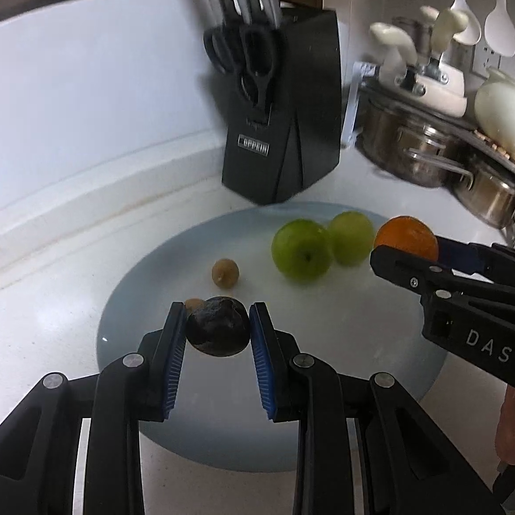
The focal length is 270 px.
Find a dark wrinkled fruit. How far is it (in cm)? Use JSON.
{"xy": [218, 326], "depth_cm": 10.3}
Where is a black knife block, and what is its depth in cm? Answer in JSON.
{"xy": [282, 117], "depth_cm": 24.1}
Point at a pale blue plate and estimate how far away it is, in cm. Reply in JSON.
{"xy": [345, 365], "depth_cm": 16.7}
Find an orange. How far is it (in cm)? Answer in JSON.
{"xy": [405, 234], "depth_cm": 13.5}
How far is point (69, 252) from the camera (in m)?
0.261
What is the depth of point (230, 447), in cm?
12.4
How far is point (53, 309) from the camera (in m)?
0.209
